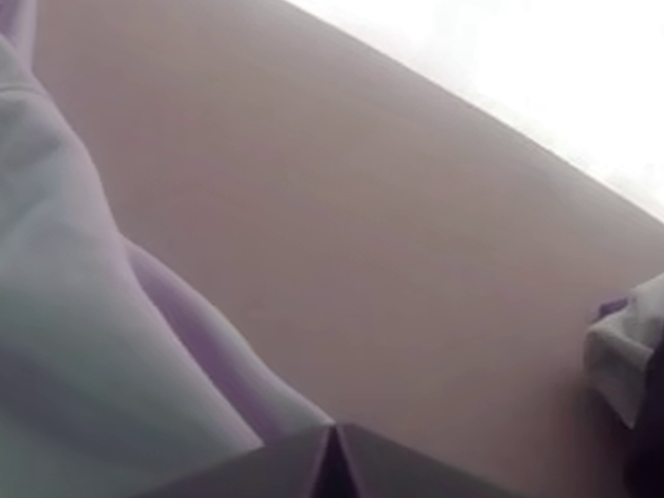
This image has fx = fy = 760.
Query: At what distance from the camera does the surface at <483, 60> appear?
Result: 0.658 m.
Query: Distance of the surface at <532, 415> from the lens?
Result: 0.338 m.
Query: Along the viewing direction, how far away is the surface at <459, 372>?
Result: 0.342 m.
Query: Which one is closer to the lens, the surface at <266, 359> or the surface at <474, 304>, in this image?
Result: The surface at <266, 359>.
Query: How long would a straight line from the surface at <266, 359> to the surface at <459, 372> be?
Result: 0.091 m.
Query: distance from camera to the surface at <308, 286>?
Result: 0.346 m.
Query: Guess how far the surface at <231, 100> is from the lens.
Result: 0.418 m.
